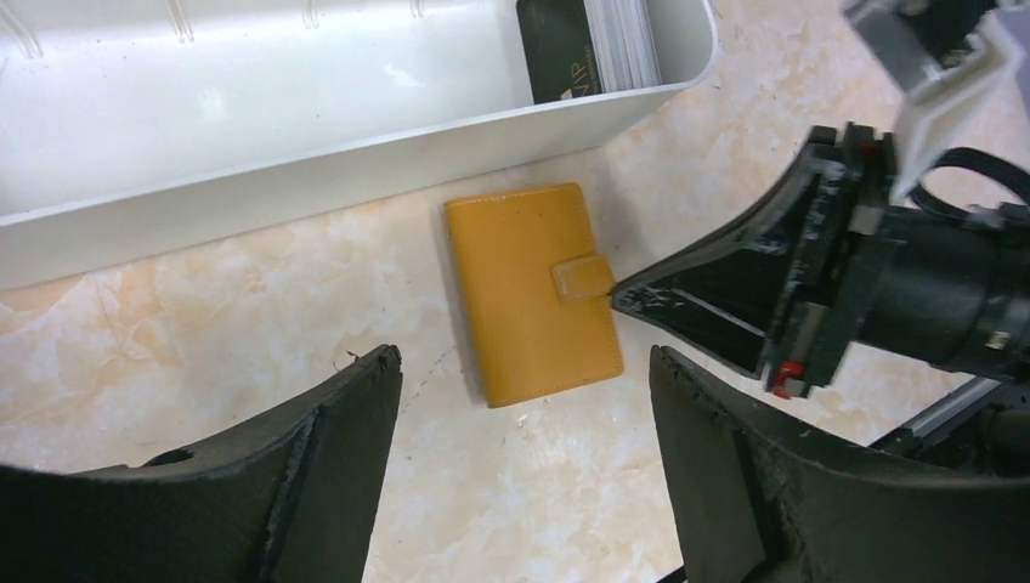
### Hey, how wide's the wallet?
~7.7 centimetres

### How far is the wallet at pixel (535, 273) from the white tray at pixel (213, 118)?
~16.4 centimetres

